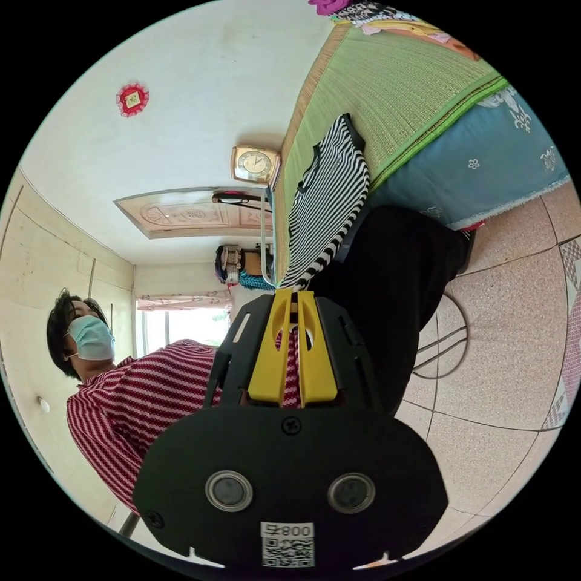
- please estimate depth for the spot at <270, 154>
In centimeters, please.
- 122 cm
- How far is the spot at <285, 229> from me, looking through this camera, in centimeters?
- 119 cm
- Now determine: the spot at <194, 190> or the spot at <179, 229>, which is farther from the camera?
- the spot at <179, 229>
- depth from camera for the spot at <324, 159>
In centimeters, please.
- 54 cm
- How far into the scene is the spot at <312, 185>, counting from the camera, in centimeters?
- 67 cm
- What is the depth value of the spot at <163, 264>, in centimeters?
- 350 cm
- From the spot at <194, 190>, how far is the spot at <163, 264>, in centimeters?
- 281 cm
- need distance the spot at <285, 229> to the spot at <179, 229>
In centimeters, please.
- 247 cm
